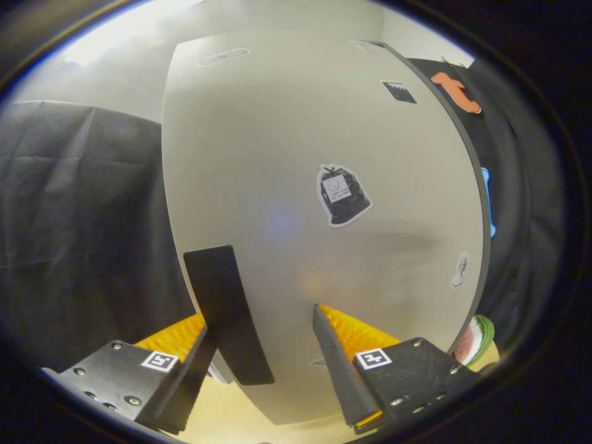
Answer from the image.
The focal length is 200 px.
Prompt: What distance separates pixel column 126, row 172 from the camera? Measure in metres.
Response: Roughly 0.550 metres from the viewpoint.

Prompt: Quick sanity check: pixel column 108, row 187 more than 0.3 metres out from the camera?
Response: yes

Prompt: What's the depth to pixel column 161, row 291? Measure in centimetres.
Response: Maybe 60.2 centimetres.

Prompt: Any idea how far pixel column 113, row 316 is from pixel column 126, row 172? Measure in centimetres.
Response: Around 62.1 centimetres, point to point.

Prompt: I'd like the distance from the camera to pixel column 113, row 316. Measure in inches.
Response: Its depth is about 15.4 inches.

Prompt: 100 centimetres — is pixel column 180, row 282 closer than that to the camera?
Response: yes

